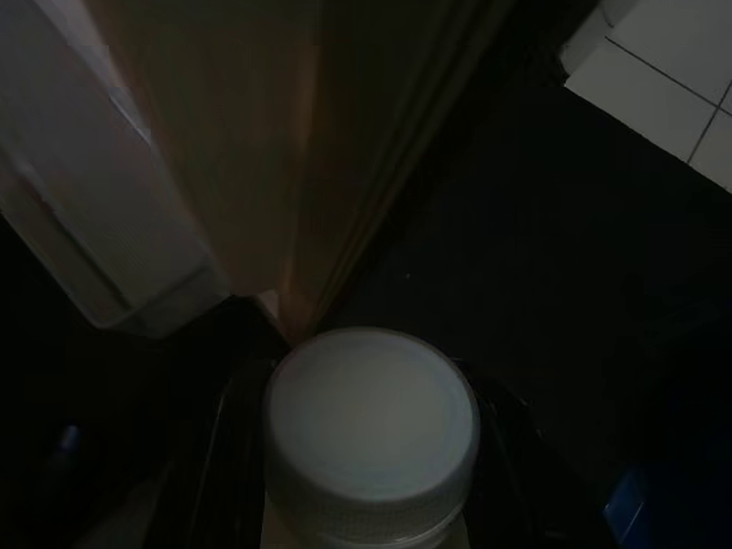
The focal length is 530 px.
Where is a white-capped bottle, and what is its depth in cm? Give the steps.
Position in the image: (371, 432)
Edge pixels: (266, 448), (478, 448)
Apparent span = 478 - 266 = 212 px
Real span ~ 3.1 cm
Depth = focal length * real span / apparent span = 530 * 3.1 / 212 = 7.8 cm
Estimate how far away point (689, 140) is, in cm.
76.8
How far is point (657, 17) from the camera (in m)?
0.80
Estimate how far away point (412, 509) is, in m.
0.07
